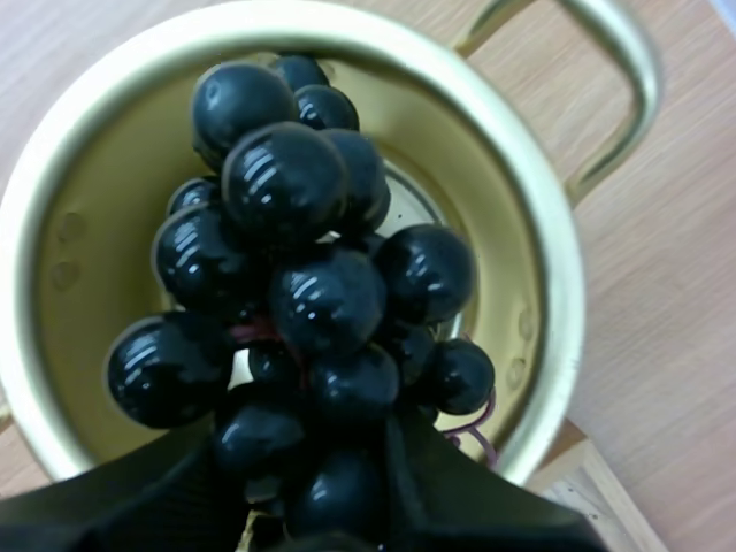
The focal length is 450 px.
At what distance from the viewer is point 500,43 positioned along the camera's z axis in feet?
0.612

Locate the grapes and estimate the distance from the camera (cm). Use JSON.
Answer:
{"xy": [301, 294], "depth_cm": 7.9}

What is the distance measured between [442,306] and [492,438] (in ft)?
0.173

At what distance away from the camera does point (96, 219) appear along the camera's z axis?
145mm

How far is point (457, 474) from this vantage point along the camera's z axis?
0.066 meters

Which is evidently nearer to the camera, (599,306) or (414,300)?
(414,300)

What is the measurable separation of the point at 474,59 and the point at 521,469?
15.9cm

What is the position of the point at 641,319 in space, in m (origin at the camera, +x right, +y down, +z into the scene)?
(0.116, 0.017, 0.189)

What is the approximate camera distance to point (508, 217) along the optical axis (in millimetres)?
124

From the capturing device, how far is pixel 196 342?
0.082 meters

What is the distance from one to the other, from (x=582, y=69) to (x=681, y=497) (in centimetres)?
18.9

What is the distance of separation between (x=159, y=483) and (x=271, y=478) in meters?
0.024

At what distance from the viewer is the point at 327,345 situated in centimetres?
8.1

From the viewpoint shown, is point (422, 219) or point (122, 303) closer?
point (122, 303)

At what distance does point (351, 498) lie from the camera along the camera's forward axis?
84 millimetres

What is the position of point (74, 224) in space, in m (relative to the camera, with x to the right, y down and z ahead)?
(-0.093, -0.017, 0.138)

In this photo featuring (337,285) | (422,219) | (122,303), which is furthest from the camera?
(422,219)

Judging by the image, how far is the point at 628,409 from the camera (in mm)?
191
